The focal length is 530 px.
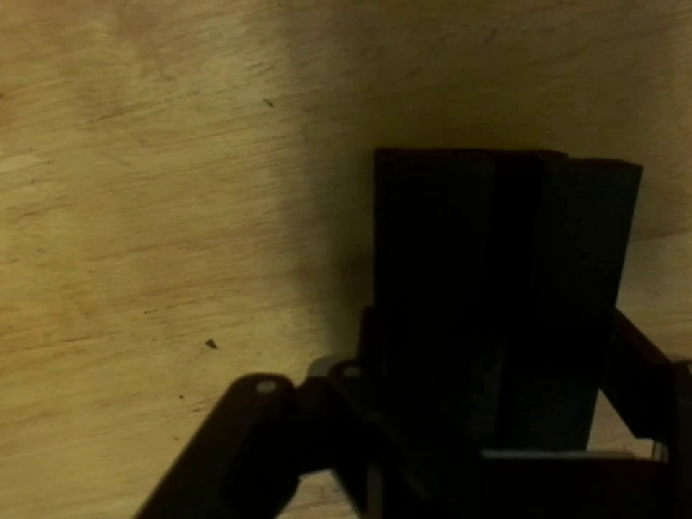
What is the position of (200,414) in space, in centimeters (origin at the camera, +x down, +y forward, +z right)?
(6.4, 22.4, -5.9)

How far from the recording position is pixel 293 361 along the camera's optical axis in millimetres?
214

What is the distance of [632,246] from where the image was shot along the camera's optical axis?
0.622ft

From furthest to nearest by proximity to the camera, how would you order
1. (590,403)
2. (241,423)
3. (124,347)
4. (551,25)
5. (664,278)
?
(124,347) > (664,278) > (551,25) > (590,403) > (241,423)

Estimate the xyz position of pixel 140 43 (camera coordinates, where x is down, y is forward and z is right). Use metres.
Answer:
(-0.072, 0.183, -0.068)

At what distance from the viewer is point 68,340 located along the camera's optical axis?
0.22m

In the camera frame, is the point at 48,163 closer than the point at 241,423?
No

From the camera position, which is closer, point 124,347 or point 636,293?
point 636,293

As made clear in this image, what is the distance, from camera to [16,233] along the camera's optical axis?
206 millimetres

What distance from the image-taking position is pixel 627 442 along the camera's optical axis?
214 millimetres

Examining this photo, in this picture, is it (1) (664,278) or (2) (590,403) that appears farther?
(1) (664,278)

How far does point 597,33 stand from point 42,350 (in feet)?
0.78

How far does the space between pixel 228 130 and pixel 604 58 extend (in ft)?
0.43

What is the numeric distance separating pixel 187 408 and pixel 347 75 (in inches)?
5.77

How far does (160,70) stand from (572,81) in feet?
0.46

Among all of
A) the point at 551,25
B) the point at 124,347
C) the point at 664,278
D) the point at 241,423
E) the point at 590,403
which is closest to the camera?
the point at 241,423

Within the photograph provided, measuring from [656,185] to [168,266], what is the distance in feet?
0.60

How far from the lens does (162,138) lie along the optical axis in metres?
0.19

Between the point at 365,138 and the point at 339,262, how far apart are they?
4.7 cm

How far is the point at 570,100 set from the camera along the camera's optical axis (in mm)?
176

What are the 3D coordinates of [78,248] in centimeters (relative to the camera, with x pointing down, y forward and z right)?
(-0.4, 20.6, -9.9)

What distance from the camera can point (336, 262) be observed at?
7.88 inches

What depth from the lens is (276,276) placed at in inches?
8.02
